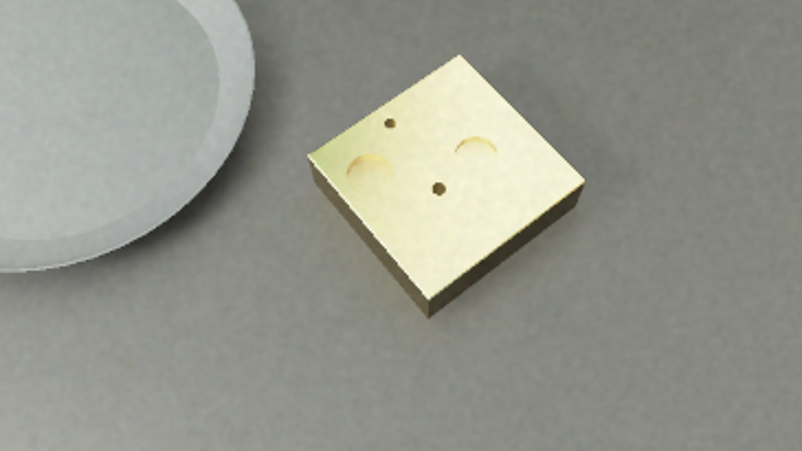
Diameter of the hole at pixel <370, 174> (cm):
2.1
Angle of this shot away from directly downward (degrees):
25
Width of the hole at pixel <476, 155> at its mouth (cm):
1.9
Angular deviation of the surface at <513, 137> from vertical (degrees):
90
